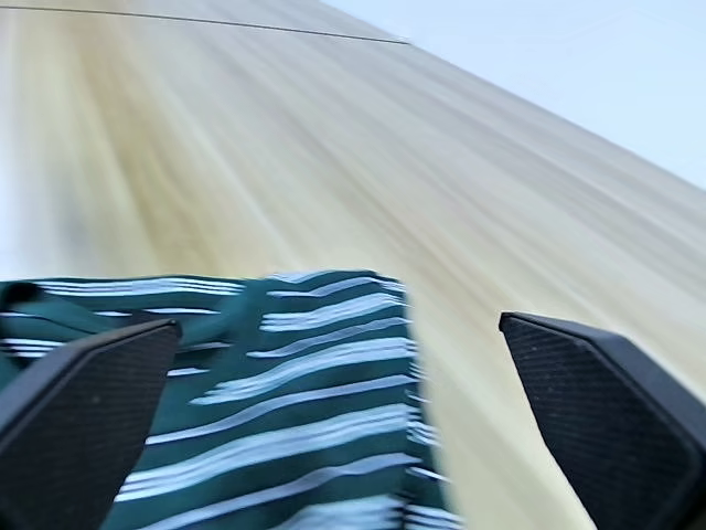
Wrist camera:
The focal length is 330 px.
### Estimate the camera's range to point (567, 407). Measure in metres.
0.070 metres

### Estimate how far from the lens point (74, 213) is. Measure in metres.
0.231 metres

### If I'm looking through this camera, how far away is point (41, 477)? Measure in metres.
0.051 metres

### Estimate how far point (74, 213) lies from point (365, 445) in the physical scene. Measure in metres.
0.246 metres

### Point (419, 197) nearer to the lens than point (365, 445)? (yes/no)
no

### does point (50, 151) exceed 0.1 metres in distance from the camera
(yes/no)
yes

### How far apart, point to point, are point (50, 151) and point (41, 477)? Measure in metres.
0.324 metres

